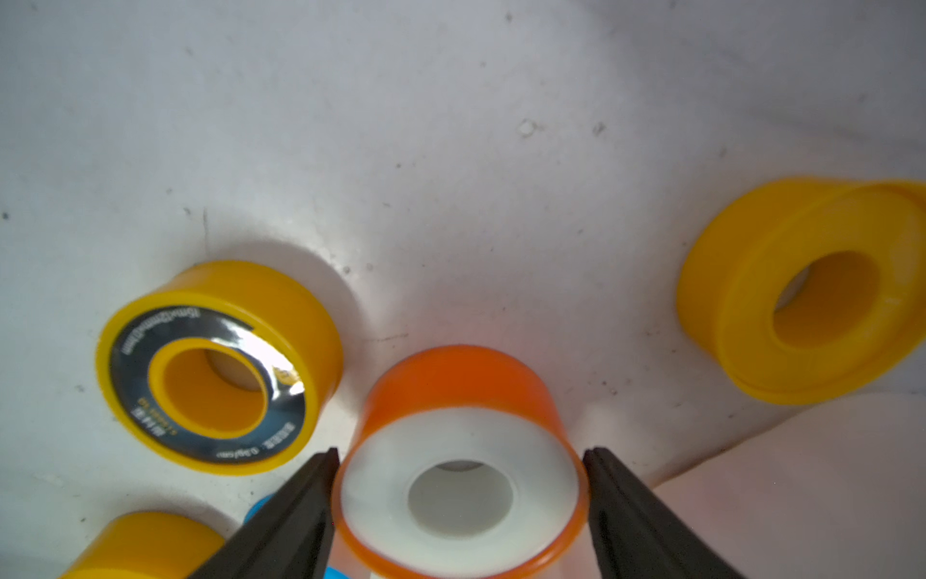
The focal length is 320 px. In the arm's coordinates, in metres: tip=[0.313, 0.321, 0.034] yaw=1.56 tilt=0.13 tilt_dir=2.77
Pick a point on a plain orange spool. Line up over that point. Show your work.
Plain orange spool: pixel (451, 377)
Going straight down, the gripper lands at: (457, 420)
Error right in the picture ~ -0.002 m
Error up in the picture ~ 0.028 m
Picture right, in the arm's axes = (cos(yaw), sin(yaw)) = (cos(1.56), sin(1.56)) = (0.011, 1.000)
Picture up, in the arm's axes = (-sin(yaw), cos(yaw)) = (-1.000, 0.011)
Move = error right * picture right + error up * picture up = -0.002 * (0.011, 1.000) + 0.028 * (-1.000, 0.011) = (-0.028, -0.002) m
New position = tip + move = (0.313, 0.321) + (-0.028, -0.002) = (0.285, 0.319) m
Distance to move = sqrt((-0.028)**2 + (-0.002)**2) = 0.028 m
Lined up already (within 0.02 m)? 0.028 >= 0.02, so no
